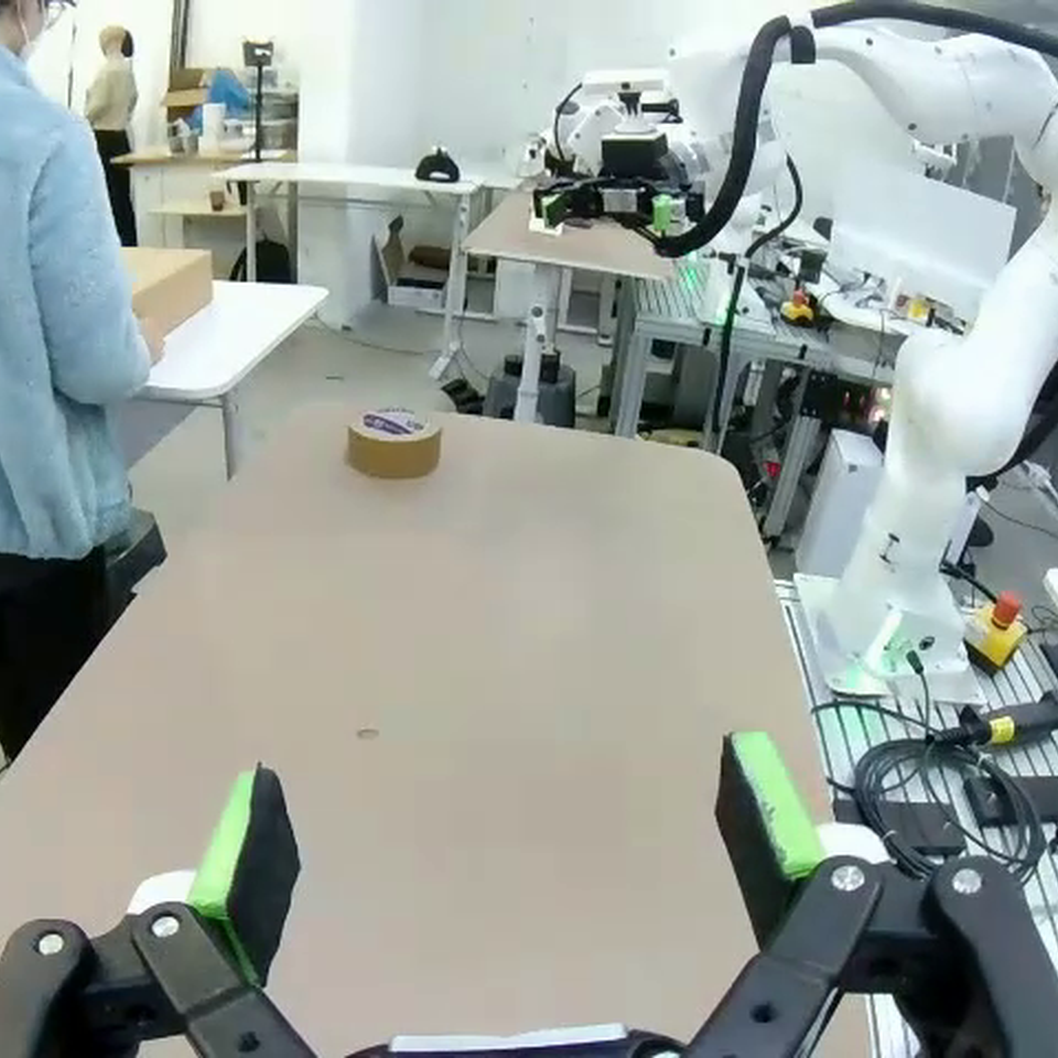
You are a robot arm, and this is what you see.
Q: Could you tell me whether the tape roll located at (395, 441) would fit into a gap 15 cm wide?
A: Yep
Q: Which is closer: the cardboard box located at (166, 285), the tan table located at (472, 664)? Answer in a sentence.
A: The tan table is closest.
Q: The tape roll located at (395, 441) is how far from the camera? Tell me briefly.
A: Estimated at 86.1 cm.
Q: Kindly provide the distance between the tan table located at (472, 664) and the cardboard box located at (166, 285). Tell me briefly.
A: Roughly 93.9 cm in a straight line.
